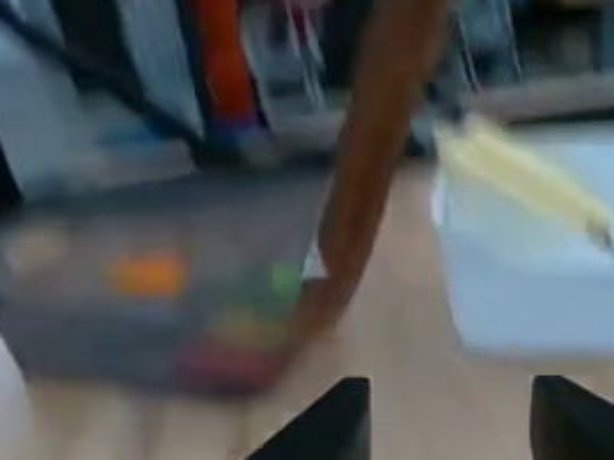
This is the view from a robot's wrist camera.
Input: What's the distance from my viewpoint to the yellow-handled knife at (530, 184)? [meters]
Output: Around 0.435m.
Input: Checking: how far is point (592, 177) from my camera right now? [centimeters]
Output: Around 46.2cm.
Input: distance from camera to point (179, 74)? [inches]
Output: Around 102.7in.
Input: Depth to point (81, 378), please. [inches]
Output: Around 17.6in.
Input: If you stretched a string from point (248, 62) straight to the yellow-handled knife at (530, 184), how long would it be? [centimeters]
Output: Around 205.5cm.
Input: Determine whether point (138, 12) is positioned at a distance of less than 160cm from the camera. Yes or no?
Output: No.
